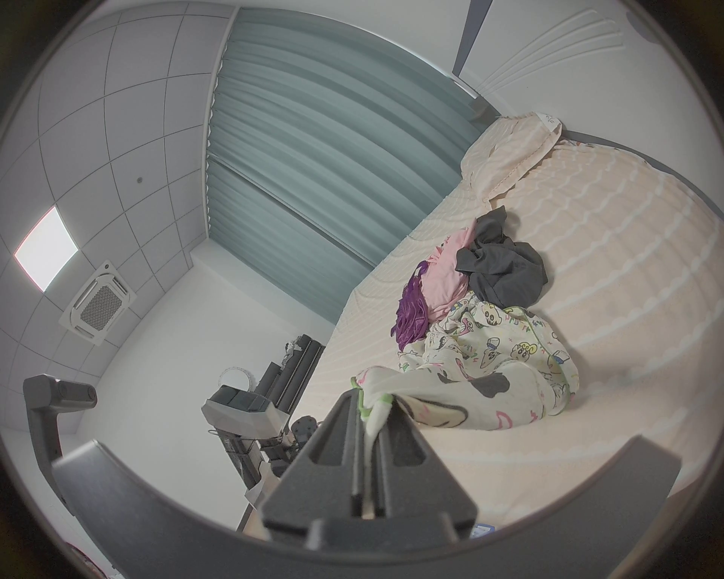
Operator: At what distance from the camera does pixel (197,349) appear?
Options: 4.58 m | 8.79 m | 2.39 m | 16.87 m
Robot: 2.39 m
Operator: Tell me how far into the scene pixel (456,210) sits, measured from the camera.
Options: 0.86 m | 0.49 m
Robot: 0.86 m
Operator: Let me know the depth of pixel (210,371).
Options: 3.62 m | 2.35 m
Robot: 2.35 m
